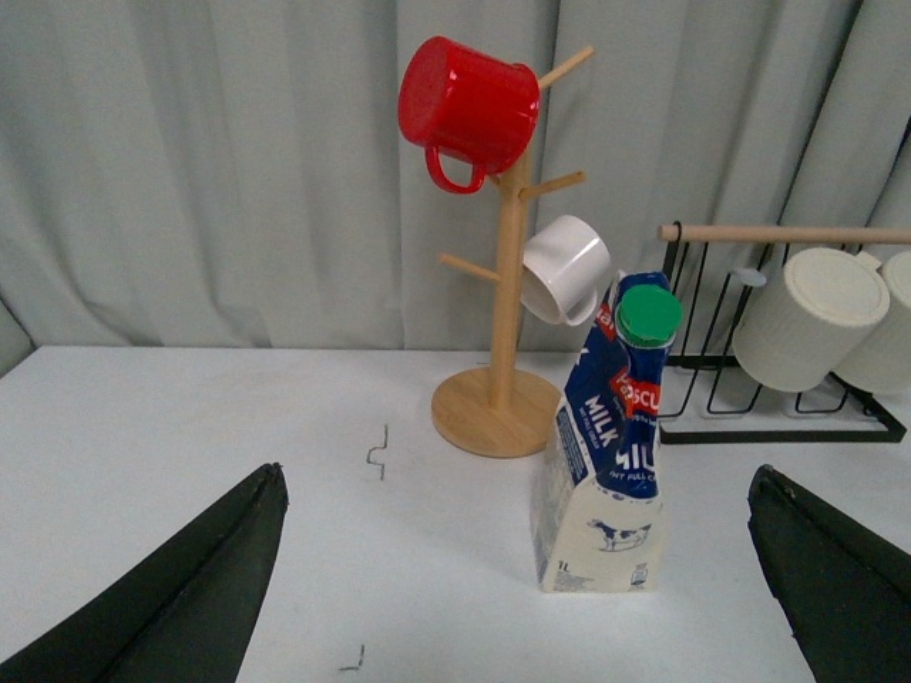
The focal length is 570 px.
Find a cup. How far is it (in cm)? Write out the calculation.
Pixel: (466, 103)
Edges: (440, 186), (485, 55)
Span in pixels = √((485 − 440)² + (186 − 55)²) = 139 px
Real span ≈ 8.6 cm
Distance from the camera = focal length × real span / span in pixels = 570 × 8.6 / 139 = 35.3 cm
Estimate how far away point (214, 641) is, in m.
0.077
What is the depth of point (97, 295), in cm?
59.2
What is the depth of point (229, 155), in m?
0.499
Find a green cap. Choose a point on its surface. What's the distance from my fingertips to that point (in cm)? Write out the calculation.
Where the fingertips would meet: pixel (505, 469), depth ≈ 10.2 cm
Green cap: pixel (649, 312), depth ≈ 28.4 cm
Forward = object depth − fingertip depth = 28.4 − 10.2 = 18.2 cm
Right of the fingertips ≈ 8.8 cm
Down from the fingertips ≈ -4.0 cm
Distance = √(forward² + right² + down²) = √(18.2² + 8.8² + (-4.0)²) = 20.6 cm
